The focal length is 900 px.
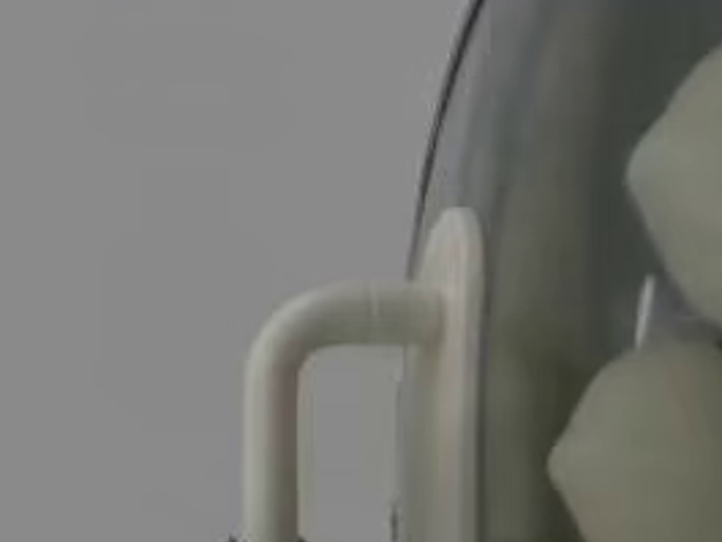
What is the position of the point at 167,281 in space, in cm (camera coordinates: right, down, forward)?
(-11.8, 0.7, 53.5)

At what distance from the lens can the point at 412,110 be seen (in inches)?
21.05

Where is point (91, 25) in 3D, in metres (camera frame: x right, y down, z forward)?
(-0.157, -0.141, 0.513)

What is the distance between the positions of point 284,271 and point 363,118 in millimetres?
98

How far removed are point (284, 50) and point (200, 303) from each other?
0.15m

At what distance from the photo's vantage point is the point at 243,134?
51.7 centimetres

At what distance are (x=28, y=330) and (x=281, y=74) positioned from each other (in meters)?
0.21

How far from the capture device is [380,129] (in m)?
0.53

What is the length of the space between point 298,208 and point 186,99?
90 millimetres

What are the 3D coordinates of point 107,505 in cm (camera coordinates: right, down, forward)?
(-15.3, 14.1, 51.6)

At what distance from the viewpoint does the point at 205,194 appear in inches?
20.50

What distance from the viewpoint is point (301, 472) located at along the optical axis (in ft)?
1.78

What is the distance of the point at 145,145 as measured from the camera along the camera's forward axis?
51.4 centimetres

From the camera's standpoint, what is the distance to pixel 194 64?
0.52 m

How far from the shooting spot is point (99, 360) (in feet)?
1.73

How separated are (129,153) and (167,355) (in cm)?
12.2

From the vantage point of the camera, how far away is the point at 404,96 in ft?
1.75

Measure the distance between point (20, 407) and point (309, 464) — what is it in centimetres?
18.0
